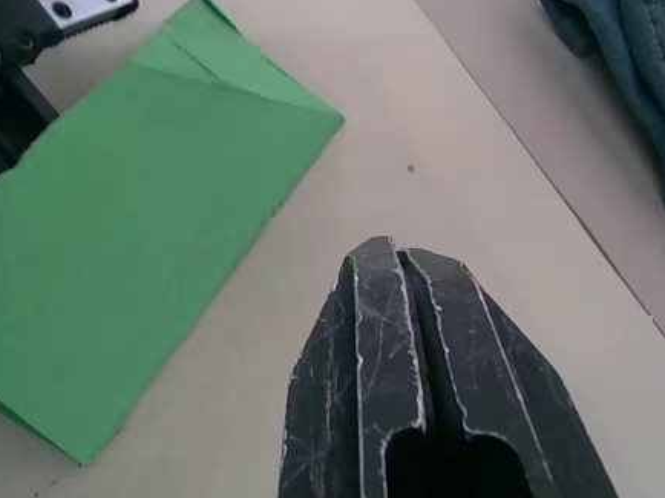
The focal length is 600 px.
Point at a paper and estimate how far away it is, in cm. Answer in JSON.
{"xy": [46, 296], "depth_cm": 15.3}
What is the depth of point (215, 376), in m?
0.179
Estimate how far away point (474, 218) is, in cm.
25.0
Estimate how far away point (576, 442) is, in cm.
6.0
